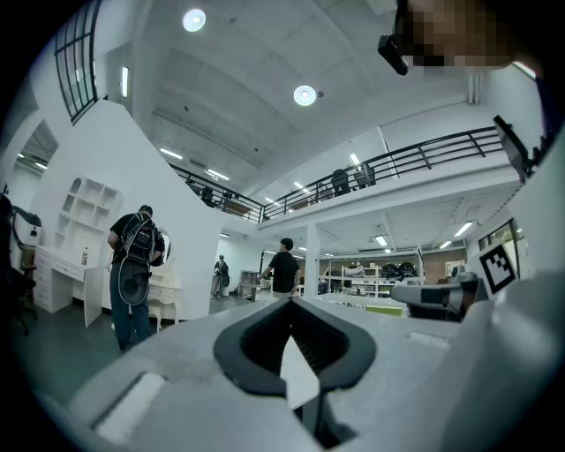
What depth does the camera see the point at column 168, row 279 at? ~160 centimetres.
Is the point at column 172, row 202 nearer the camera than the point at column 299, row 128, or is it the reverse? The point at column 172, row 202.
How far away does the point at column 226, row 255 sit from the point where this was shot? ~485 centimetres.
So how far away from us is the point at column 246, row 116 in this picture? ~383 centimetres.
